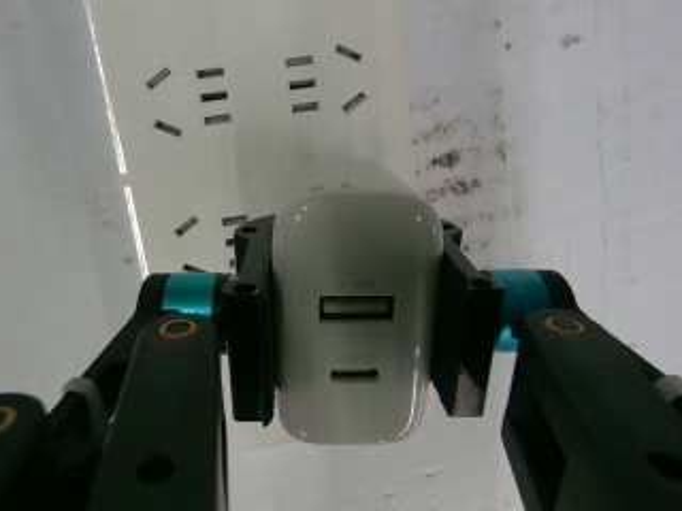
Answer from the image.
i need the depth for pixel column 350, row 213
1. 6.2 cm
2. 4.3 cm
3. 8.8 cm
3.
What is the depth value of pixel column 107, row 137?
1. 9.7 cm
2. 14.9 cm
2.
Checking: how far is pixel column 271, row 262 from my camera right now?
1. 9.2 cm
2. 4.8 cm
1.
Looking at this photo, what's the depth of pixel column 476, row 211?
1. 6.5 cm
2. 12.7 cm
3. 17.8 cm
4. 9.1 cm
3.
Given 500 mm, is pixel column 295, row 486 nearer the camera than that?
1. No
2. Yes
2.
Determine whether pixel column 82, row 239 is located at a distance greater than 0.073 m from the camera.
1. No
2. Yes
2.
